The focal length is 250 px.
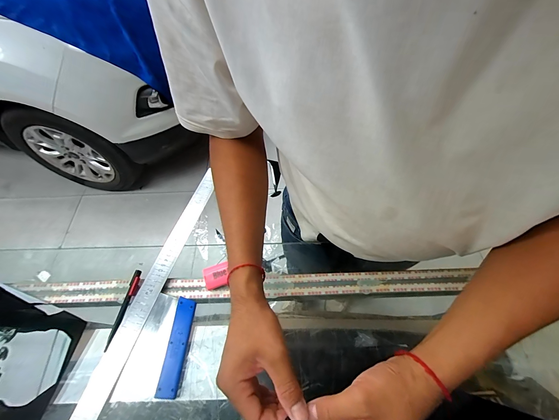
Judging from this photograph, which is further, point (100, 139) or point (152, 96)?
point (100, 139)

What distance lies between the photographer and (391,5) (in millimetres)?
132

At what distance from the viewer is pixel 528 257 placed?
9.40 inches

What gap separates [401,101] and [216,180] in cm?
27.4

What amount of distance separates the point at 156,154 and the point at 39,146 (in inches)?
25.00

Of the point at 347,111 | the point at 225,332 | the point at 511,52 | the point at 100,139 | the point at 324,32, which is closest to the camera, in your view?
the point at 511,52

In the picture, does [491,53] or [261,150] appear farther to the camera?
[261,150]

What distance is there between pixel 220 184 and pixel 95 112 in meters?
1.246

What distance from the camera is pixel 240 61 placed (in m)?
0.214

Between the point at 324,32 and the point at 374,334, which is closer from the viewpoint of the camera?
the point at 324,32

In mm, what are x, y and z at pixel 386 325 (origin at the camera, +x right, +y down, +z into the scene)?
(423, 456, 998)

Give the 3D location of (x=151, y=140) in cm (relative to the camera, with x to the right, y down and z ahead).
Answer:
(-65.8, -35.6, 129.9)

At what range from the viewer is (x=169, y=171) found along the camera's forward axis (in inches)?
65.66

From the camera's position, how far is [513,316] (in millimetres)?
227

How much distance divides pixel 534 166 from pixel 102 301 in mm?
596

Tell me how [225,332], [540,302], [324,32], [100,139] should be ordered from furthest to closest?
1. [100,139]
2. [225,332]
3. [540,302]
4. [324,32]

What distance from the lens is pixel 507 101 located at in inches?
5.96

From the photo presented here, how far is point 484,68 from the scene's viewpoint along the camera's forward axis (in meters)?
0.145

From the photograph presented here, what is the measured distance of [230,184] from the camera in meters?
0.353

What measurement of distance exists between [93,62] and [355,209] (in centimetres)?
142.6

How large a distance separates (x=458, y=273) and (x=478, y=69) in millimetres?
419

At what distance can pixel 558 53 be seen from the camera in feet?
0.411

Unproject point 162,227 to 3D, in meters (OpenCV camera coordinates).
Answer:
(-0.712, 0.108, 1.545)
